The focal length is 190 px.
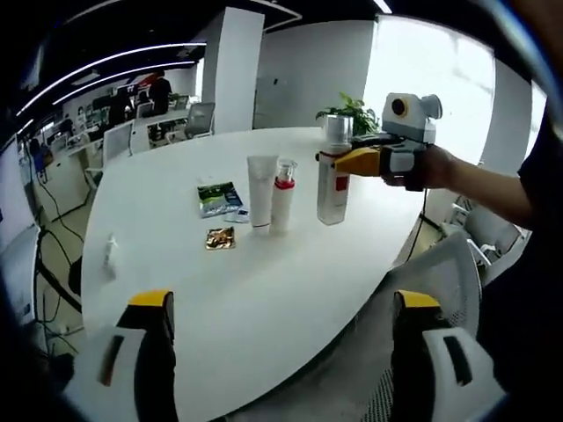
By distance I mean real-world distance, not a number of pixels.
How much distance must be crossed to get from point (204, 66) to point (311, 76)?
1.83 metres

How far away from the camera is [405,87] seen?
157.5 centimetres

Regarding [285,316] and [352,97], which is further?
[352,97]

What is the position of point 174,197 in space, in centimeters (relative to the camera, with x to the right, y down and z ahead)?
(-33.7, -4.1, 49.4)

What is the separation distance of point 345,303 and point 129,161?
1.10 m

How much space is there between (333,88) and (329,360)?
2.99m

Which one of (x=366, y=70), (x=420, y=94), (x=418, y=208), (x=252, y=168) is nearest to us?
(x=252, y=168)

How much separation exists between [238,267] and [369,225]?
37.3 centimetres

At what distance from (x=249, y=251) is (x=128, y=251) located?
0.977 ft

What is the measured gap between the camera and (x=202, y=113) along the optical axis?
185.1 centimetres

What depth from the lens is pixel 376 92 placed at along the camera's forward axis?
1.90 m

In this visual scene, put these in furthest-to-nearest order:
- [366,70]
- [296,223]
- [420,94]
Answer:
[366,70]
[420,94]
[296,223]

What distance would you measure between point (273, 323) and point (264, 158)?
27.8cm

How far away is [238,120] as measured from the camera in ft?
9.07

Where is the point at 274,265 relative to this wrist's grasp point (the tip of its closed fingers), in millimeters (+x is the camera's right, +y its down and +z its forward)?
(-17, 58, 231)

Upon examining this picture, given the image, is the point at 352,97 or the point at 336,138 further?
the point at 352,97

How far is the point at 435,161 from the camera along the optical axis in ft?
0.65

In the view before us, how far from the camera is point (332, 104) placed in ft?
7.89

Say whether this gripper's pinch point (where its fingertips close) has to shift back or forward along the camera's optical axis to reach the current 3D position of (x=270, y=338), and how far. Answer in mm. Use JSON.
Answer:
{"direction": "forward", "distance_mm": 114}

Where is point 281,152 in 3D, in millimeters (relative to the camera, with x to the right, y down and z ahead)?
(-15, -288, 885)

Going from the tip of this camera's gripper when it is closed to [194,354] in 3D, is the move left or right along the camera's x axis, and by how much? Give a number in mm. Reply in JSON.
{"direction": "left", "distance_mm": 133}

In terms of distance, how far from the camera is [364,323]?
0.899ft

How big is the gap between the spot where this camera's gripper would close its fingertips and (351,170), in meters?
0.12

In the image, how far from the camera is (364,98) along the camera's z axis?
2055 mm

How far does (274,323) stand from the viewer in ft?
0.85

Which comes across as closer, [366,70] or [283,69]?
[366,70]

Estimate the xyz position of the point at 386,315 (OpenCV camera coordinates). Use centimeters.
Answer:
(19.6, 20.1, 27.7)
